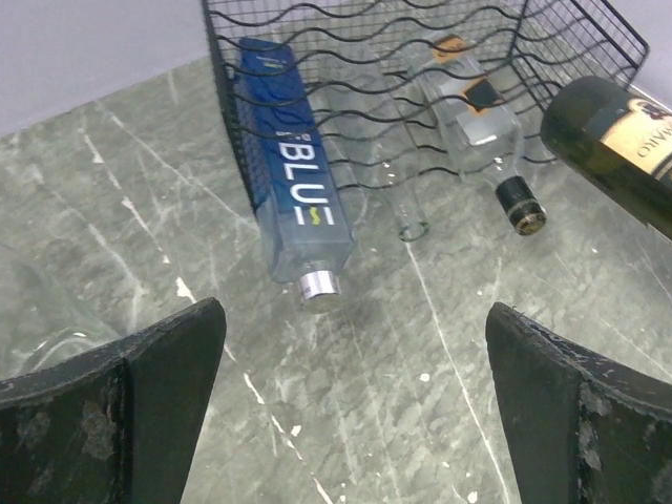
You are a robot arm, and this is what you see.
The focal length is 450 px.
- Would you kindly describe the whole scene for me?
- A black wire rack with wavy bars stands on a grey surface with pale veins, in front of a plain light wall. It holds glass bottles, one of them with a blue label, and a dark bottle is partly visible at the right. Two dark gripper fingers reach in from the bottom corners, and a clear, transparent object is partly in view at the left.
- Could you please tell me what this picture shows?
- Several bottles are lying in and around a black wire rack on a grey, marble-patterned surface, with two dark gripper fingers in the foreground.
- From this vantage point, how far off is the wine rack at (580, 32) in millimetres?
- The camera is 637 millimetres from the wine rack at (580, 32).
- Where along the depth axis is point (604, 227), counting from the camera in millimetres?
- The depth is 451 millimetres.
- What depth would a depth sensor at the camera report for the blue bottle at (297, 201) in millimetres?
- About 371 millimetres from the camera.
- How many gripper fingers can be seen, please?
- Two gripper fingers.
